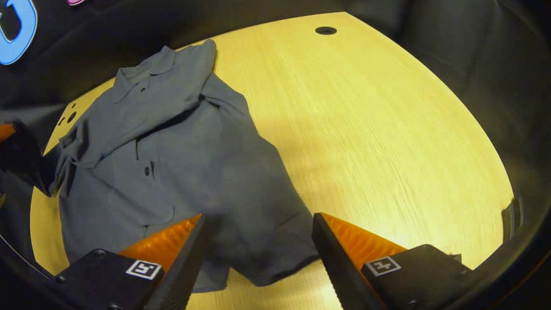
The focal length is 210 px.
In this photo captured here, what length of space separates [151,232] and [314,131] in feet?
0.85

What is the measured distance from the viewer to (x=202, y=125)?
0.974 ft

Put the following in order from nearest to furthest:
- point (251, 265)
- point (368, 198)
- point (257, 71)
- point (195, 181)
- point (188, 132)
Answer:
point (251, 265), point (368, 198), point (195, 181), point (188, 132), point (257, 71)

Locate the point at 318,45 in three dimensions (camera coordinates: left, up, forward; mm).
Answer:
(-98, 258, 369)

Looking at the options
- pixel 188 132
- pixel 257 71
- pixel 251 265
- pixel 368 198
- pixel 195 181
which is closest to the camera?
pixel 251 265

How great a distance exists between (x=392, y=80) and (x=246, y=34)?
15.27 inches

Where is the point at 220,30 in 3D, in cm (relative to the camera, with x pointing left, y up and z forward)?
(14.6, 38.8, 45.0)

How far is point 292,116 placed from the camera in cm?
28.3

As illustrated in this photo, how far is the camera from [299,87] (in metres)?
0.31

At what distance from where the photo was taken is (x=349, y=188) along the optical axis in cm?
21.6

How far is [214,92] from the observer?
0.31 m

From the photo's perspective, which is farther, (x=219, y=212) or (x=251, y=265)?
(x=219, y=212)

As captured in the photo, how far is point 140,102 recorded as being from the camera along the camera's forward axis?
0.35 m

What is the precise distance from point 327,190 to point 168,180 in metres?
0.20

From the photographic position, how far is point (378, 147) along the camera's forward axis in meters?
0.23

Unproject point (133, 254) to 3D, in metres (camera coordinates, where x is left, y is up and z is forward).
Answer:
(0.072, -0.063, 0.077)

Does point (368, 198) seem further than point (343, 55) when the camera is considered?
No

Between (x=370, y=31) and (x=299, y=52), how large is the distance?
21.6 centimetres

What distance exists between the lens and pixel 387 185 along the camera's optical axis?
20.9 cm

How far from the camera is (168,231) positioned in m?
0.11

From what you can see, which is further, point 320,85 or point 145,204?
point 320,85

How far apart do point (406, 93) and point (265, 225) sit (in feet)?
0.98

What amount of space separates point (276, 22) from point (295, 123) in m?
0.41
